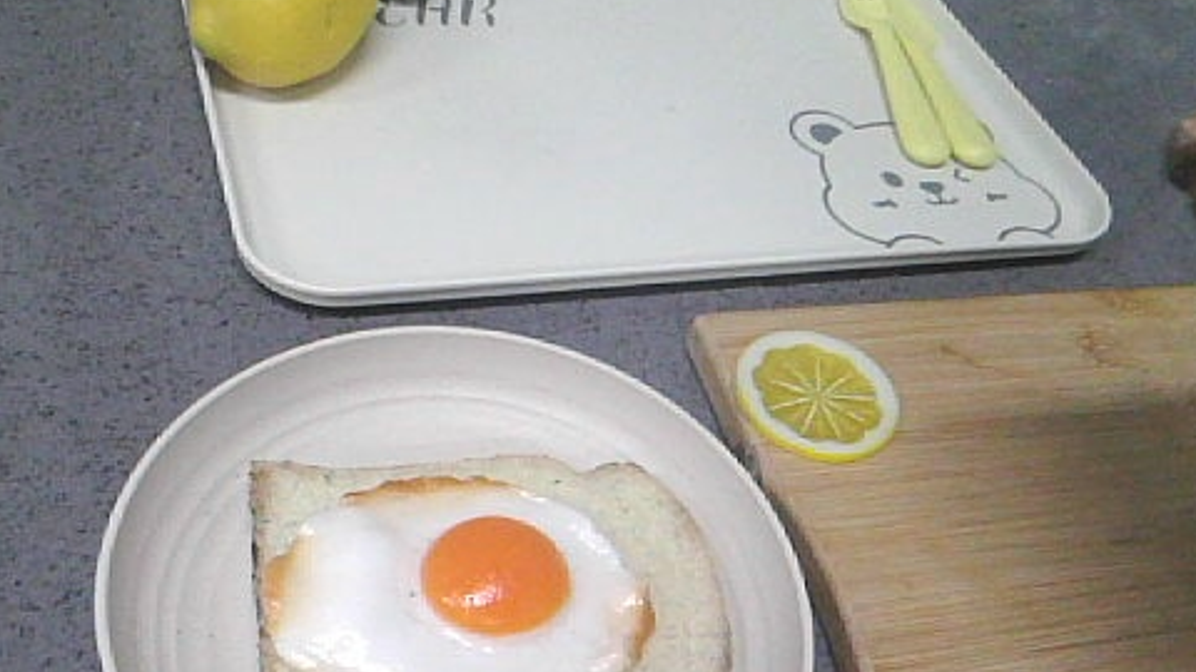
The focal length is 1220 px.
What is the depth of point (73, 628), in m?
0.340
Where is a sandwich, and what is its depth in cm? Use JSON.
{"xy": [474, 613], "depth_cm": 33.4}
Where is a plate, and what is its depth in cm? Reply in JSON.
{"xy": [188, 583], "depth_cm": 34.7}
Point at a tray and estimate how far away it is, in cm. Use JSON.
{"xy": [614, 133], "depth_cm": 52.6}
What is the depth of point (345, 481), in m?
0.360
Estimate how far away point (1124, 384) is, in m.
0.457
